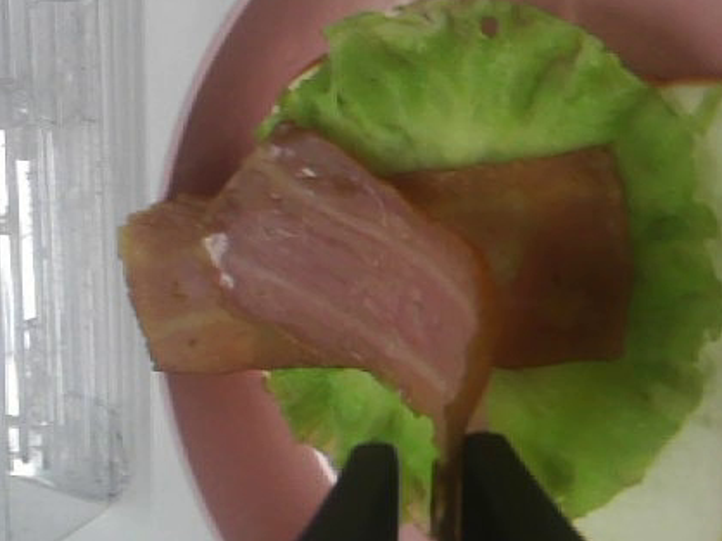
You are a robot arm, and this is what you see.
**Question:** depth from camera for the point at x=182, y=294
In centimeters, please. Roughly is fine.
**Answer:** 22 cm.

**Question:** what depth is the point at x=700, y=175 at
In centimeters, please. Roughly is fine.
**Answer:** 16 cm.

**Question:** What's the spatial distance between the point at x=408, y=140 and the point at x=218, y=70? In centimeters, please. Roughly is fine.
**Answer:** 5 cm.

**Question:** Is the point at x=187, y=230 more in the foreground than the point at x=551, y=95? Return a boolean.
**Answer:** False

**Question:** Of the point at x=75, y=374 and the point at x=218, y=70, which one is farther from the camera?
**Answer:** The point at x=75, y=374.

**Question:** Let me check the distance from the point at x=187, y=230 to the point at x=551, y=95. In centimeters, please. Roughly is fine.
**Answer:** 9 cm.

